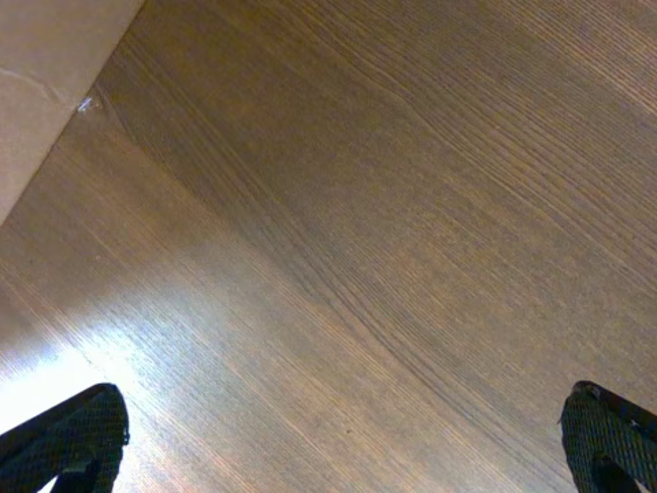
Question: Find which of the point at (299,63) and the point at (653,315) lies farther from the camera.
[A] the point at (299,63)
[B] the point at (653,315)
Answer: A

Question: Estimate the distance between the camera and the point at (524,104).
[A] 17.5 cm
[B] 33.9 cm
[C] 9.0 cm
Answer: B

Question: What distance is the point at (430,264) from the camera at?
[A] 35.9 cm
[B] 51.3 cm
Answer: A

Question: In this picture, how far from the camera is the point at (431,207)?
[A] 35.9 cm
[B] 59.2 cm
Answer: A

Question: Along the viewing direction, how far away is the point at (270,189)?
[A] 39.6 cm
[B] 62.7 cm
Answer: A

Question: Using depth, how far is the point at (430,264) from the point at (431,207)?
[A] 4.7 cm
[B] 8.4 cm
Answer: A

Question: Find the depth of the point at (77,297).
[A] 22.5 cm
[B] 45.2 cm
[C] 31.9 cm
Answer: B

